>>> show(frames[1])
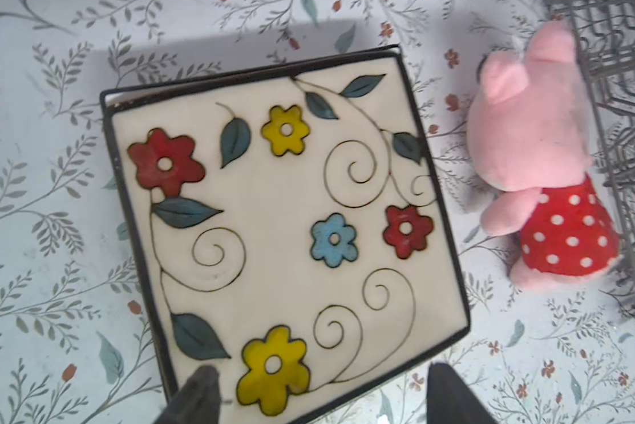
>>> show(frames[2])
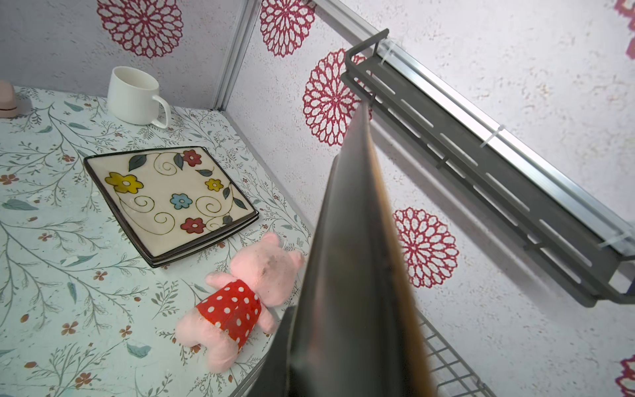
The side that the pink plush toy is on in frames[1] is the right.
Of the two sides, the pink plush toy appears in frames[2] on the left.
